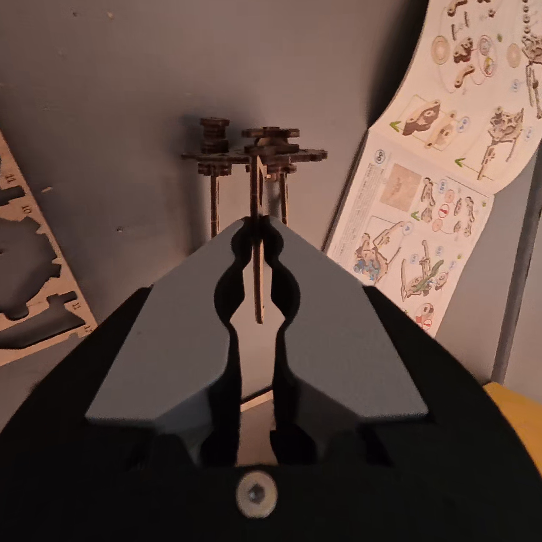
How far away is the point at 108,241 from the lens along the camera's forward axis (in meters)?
0.17

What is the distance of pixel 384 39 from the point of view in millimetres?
198

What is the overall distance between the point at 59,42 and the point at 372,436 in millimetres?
176

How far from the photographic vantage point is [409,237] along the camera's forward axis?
257mm

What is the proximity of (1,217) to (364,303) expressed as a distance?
150mm

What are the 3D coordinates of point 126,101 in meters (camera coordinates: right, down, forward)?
(-0.066, -0.077, 0.153)

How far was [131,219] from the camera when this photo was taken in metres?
0.17

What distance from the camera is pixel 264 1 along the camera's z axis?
0.16 meters

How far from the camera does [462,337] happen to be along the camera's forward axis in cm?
33.1

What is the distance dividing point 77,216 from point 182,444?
137 mm

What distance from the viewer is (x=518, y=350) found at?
0.39m

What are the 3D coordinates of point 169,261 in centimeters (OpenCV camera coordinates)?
(-5.5, -0.6, 18.7)

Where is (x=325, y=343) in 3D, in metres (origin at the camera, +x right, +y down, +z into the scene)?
(0.012, 0.016, 0.080)

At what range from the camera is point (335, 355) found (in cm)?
7.8

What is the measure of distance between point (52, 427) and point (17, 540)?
0.02 m

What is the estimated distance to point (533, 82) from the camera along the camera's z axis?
0.797 ft

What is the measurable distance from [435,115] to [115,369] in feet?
0.74
